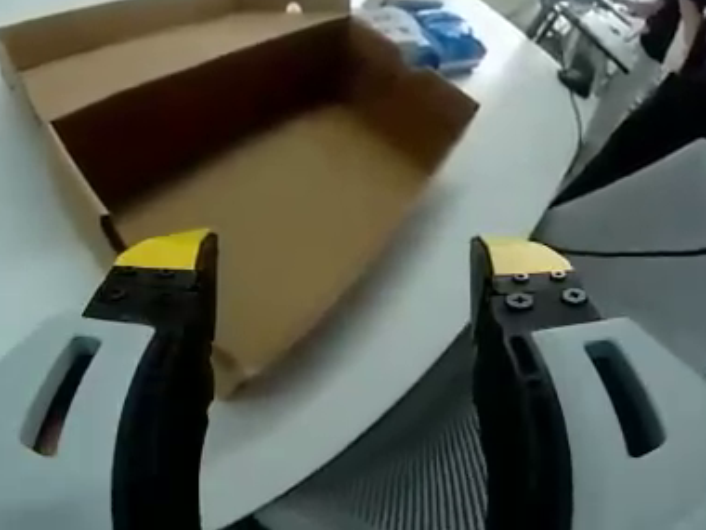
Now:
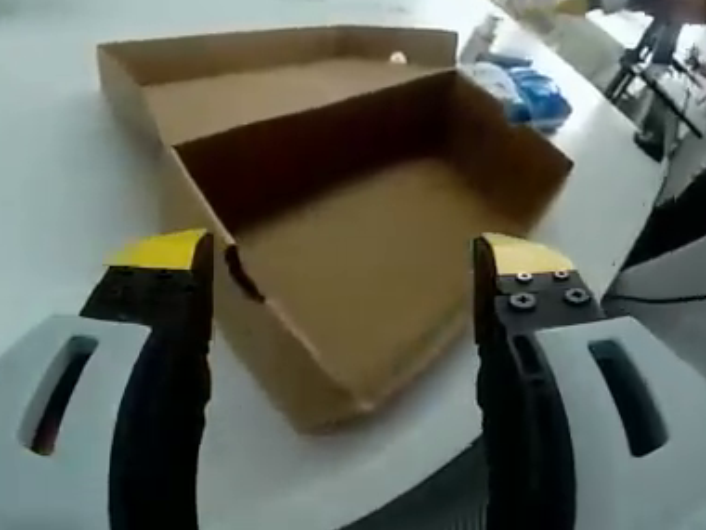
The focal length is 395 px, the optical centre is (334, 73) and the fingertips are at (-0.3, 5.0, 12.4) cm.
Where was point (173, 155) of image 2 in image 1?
[52, 131]
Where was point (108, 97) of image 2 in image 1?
[6, 81]
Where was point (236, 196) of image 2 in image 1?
[126, 165]
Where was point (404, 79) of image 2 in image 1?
[291, 29]
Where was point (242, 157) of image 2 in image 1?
[126, 125]
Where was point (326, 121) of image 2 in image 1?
[210, 80]
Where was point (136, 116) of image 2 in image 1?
[24, 97]
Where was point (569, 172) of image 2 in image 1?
[475, 114]
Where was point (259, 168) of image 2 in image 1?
[145, 134]
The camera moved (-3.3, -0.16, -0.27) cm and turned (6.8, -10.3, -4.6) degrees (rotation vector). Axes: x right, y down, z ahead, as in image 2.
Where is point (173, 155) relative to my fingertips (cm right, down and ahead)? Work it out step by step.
Same point in image 1: (52, 131)
Lens distortion: too large to triangulate
Depth by eye ≈ 17.6 cm
Right of the camera ≈ -7.7 cm
Down from the camera ≈ 3.9 cm
Offset = (right, down, depth) − fingertips = (-7.7, 3.9, 17.6) − (-0.3, 5.0, 12.4) = (-7.4, -1.1, 5.2) cm
Would the fingertips close on that exact spot? no
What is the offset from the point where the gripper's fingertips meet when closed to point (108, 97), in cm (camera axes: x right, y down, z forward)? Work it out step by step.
Same point in image 1: (6, 81)
Lens distortion: too large to triangulate
Depth by eye ≈ 29.1 cm
Right of the camera ≈ -18.9 cm
Down from the camera ≈ 2.0 cm
Offset = (right, down, depth) − fingertips = (-18.9, 2.0, 29.1) − (-0.3, 5.0, 12.4) = (-18.6, -3.0, 16.7) cm
Would the fingertips close on that exact spot? no
